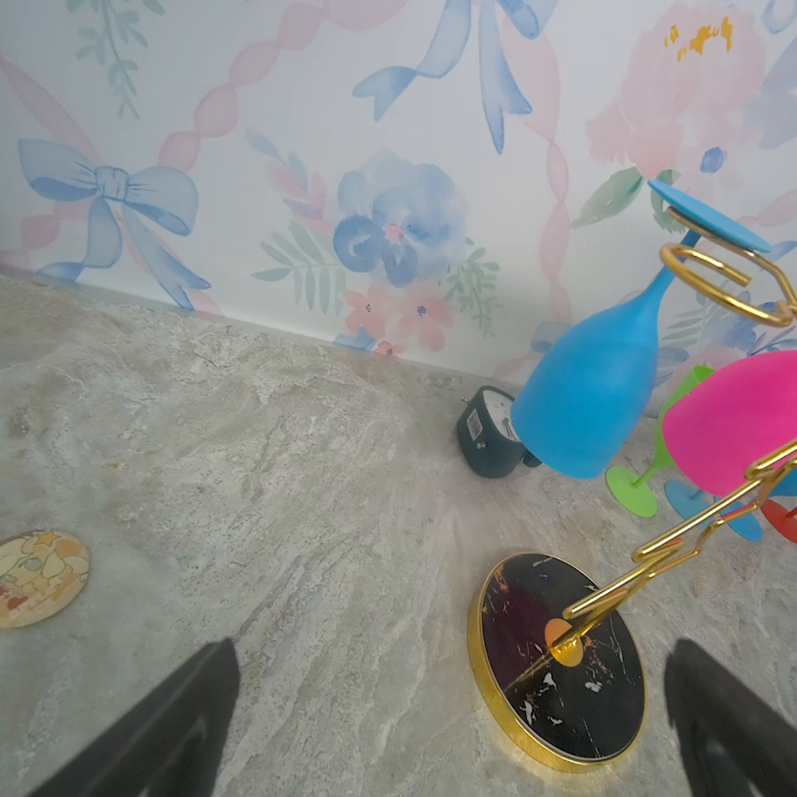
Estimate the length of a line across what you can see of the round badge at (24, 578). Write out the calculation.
Actual size ≈ 5.4 cm
Edges: (9, 539), (41, 620)
Apparent size = √((41 − 9)² + (620 − 539)²) = 87 px
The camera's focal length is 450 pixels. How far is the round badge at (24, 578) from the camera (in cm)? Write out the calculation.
Distance = focal length × actual size ÷ apparent size = 450 × 5.4 ÷ 87 = 27.9 cm
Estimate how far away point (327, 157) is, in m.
0.447
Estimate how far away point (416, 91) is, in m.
0.427
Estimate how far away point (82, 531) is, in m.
0.304
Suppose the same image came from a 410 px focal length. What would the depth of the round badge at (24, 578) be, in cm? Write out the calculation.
Distance = focal length × actual size ÷ apparent size = 410 × 5.4 ÷ 87 = 25.4 cm
